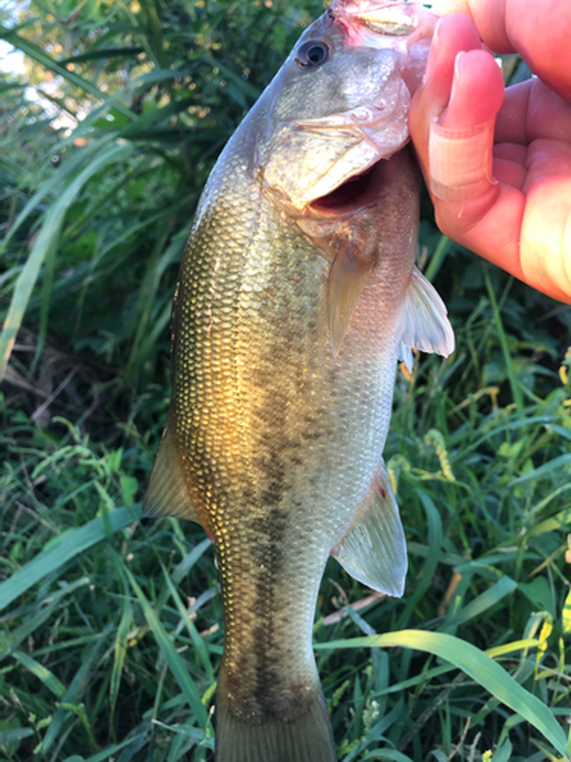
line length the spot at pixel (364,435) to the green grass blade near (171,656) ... 15.5 cm.
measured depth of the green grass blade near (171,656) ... 39.1 cm.
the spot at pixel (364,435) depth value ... 36.8 cm.
